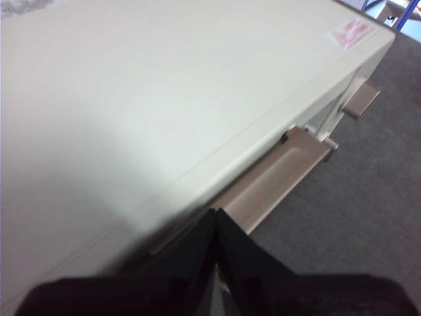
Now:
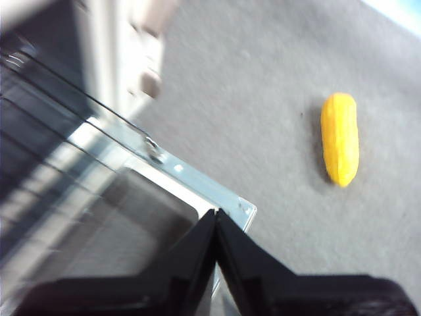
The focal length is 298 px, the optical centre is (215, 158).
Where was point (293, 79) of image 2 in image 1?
out of view
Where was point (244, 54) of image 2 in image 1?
[387, 131]
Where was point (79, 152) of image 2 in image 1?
hidden
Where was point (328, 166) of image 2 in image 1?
out of view
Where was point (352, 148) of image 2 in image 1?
out of view
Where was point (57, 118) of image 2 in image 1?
hidden
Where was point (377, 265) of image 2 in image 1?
out of view
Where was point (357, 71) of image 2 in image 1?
out of view
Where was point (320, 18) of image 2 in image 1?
out of view
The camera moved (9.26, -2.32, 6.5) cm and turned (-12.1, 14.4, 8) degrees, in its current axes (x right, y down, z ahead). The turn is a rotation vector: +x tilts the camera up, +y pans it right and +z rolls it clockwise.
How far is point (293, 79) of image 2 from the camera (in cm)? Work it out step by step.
Same point in image 1: out of view, so can't triangulate
Depth ≈ 45.8 cm
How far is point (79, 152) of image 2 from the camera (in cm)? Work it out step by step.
Same point in image 1: hidden, so can't triangulate
Depth ≈ 30.1 cm
